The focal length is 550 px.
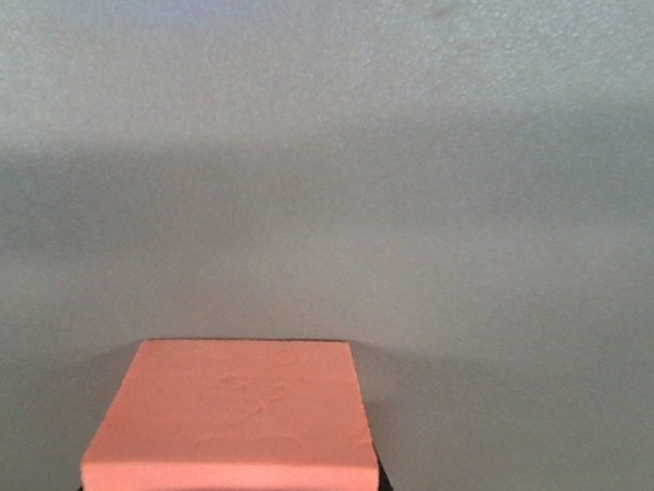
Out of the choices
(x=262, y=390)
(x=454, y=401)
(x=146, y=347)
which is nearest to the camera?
(x=262, y=390)

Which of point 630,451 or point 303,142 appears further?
point 630,451

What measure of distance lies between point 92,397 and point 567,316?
0.15 meters

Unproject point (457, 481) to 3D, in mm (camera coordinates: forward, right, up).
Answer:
(187, 44, -79)

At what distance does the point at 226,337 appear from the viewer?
16.8 centimetres

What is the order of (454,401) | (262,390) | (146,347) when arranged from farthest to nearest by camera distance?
(454,401) > (146,347) > (262,390)

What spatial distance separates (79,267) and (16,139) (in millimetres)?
40

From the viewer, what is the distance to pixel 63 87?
0.15 m

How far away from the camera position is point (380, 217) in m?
0.16

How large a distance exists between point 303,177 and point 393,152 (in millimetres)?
26

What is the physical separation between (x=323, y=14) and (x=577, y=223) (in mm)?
94

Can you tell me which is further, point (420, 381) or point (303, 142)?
point (420, 381)

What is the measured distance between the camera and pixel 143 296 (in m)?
0.16

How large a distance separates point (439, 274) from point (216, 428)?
0.08 m

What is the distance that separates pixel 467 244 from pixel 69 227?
11.7 centimetres

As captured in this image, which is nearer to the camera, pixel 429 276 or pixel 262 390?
pixel 262 390

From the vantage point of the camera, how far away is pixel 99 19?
0.14m

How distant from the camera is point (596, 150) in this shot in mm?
163

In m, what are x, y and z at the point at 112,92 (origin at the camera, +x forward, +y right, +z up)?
(0.147, -0.059, 0.042)

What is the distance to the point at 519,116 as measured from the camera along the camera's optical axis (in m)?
0.16

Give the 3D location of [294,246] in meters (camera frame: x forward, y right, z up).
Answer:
(0.162, -0.010, 0.000)

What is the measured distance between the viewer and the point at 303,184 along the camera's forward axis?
15.8 cm

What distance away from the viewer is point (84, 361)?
166 mm
